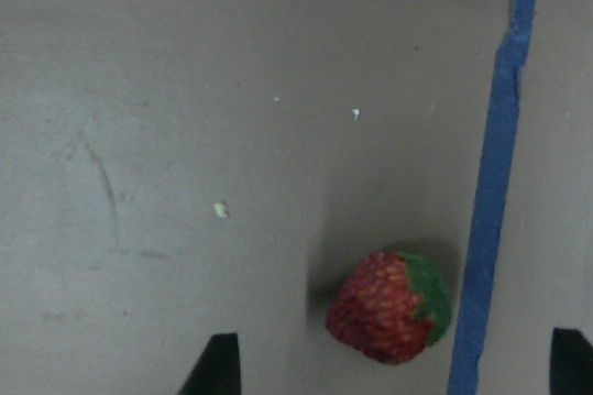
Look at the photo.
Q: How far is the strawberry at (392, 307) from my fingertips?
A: 1.8 cm, roughly.
